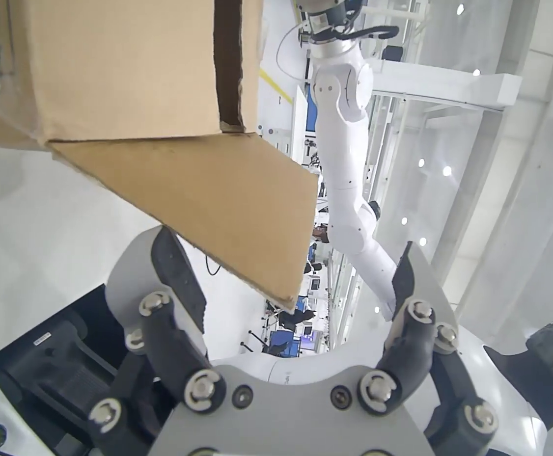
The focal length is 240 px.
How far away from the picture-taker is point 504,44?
3.935 meters

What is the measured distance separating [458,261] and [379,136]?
3885 mm

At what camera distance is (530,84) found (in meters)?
3.704

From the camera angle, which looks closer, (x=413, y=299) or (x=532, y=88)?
(x=413, y=299)

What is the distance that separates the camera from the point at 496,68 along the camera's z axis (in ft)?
13.523

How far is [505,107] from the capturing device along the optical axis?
4.174 meters

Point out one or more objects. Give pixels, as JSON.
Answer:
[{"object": "box", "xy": [120, 46]}]

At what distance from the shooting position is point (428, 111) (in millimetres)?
5888

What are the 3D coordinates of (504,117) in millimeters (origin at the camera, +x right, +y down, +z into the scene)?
(4545, -2241, 4144)

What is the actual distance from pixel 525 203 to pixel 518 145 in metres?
1.202

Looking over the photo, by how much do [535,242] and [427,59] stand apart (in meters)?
4.482

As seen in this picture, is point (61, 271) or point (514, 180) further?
point (514, 180)

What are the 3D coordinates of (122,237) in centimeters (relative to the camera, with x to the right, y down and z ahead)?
(-23.2, 1.5, 35.9)

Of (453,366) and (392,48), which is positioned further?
(392,48)

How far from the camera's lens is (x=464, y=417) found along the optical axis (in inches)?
2.20

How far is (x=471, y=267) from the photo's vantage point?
5189mm

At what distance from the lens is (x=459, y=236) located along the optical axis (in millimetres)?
5131

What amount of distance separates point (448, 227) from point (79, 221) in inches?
270.81
